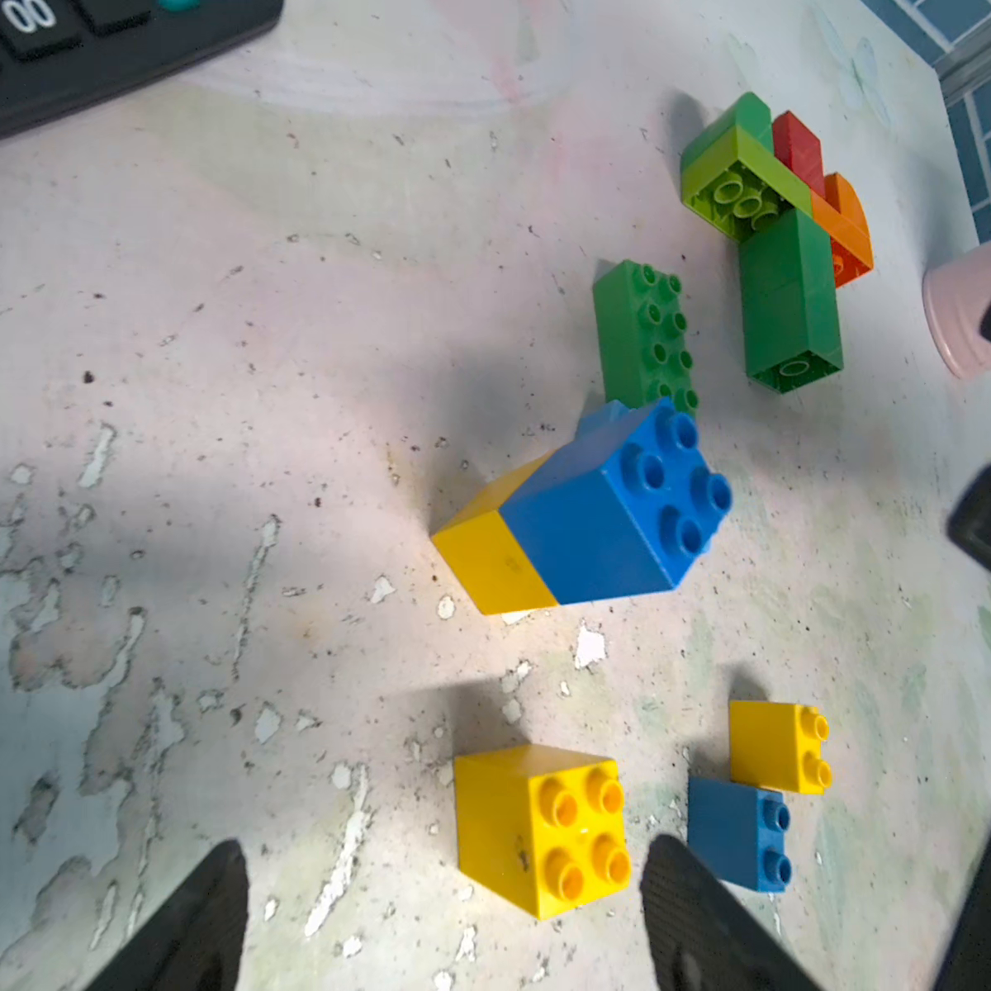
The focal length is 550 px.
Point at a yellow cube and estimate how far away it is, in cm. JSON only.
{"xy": [537, 828], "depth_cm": 13.9}
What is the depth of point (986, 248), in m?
0.417
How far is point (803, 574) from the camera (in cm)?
28.8
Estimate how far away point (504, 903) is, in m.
0.172
